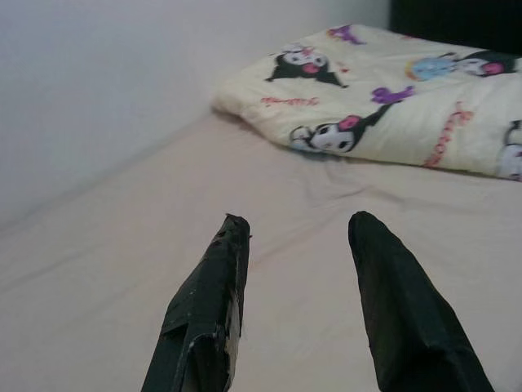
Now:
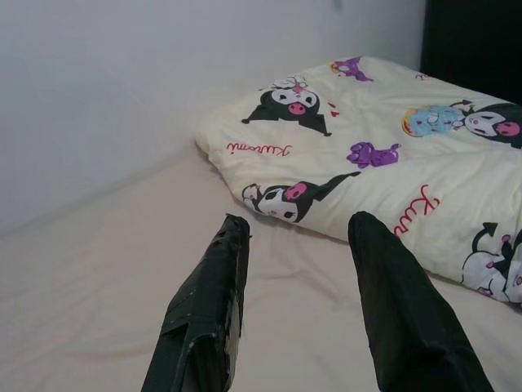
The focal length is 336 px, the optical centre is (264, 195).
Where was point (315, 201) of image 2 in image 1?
[368, 127]
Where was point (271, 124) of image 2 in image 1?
[292, 81]
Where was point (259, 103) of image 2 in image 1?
[276, 65]
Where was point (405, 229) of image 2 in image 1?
[448, 139]
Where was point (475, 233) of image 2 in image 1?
[505, 130]
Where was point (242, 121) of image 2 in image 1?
[266, 80]
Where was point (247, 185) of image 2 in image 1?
[294, 128]
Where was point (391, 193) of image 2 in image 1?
[432, 112]
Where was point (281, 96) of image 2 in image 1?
[294, 58]
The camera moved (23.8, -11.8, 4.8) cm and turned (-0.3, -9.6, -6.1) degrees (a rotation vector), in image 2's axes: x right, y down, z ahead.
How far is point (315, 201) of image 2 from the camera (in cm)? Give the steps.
In image 1: (368, 127)
Lens distortion: small
Without the rotation = (368, 127) rotated by (0.3, 9.6, 6.1) degrees = (441, 136)
Shift in x = 441 - 315 = 126 px
Pixels from centre = 441 - 264 = 177 px
Depth = (focal length · move right - pixels from centre · move ahead) / shift = (336 · 23.8 - 177 · 4.8) / 126 = (7996.8 - 849.6) / 126 = 7147.2 / 126 = 56.7 cm
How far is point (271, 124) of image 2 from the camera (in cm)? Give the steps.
In image 1: (292, 81)
Lens distortion: small
Without the rotation = (292, 81) rotated by (0.3, 9.6, 6.1) degrees = (363, 82)
Shift in x = 363 - 271 = 92 px
Pixels from centre = 363 - 264 = 99 px
Depth = (focal length · move right - pixels from centre · move ahead) / shift = (336 · 23.8 - 99 · 4.8) / 92 = (7996.8 - 475.2) / 92 = 7521.6 / 92 = 81.8 cm
